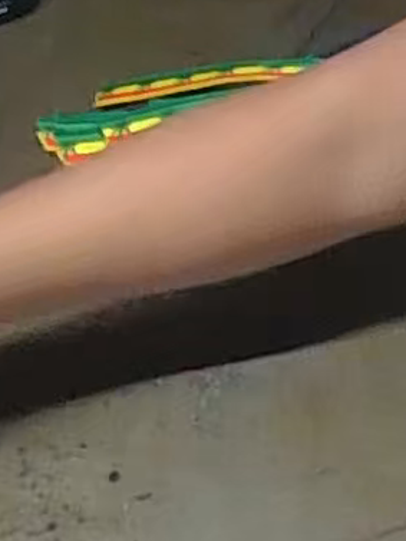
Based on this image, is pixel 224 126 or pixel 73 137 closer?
pixel 224 126

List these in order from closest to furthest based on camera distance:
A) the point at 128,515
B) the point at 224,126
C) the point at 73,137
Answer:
the point at 224,126
the point at 128,515
the point at 73,137

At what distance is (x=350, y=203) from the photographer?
0.33 m

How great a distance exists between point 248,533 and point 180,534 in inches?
1.13

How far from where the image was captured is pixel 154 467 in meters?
0.41

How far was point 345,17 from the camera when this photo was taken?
0.64m

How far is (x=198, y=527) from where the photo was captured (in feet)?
1.25

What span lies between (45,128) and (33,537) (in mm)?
273

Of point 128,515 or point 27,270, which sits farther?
point 128,515

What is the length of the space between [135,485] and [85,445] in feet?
0.11

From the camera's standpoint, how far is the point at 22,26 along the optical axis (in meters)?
0.71

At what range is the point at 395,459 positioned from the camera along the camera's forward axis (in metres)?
0.38

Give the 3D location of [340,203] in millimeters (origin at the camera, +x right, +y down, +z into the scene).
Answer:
(52, -25, 332)

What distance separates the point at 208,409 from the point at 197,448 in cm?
1.9

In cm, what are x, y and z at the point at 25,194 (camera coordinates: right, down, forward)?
(-7.0, -3.0, 35.5)

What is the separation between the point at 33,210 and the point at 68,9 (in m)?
0.43

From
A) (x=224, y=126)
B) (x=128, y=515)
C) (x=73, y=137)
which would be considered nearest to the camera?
(x=224, y=126)

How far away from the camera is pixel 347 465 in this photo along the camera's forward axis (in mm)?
381

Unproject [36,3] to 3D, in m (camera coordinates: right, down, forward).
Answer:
(-0.144, -0.229, 0.750)

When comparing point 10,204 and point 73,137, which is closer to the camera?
point 10,204

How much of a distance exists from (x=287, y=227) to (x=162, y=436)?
126 mm

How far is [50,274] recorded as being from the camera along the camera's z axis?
354mm

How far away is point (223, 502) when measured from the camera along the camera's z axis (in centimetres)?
38.5
